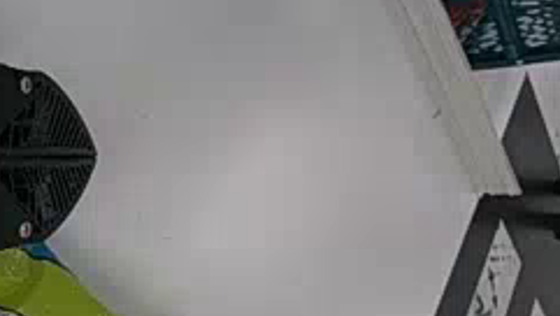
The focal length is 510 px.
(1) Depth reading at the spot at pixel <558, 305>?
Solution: Approximately 334.0 centimetres
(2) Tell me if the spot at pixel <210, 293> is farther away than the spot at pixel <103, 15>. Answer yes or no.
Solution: Yes
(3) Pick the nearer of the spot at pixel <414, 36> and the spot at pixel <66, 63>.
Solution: The spot at pixel <66, 63>
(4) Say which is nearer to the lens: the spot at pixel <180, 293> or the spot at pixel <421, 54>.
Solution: The spot at pixel <180, 293>
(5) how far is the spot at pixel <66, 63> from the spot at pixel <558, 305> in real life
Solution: Approximately 375.1 centimetres
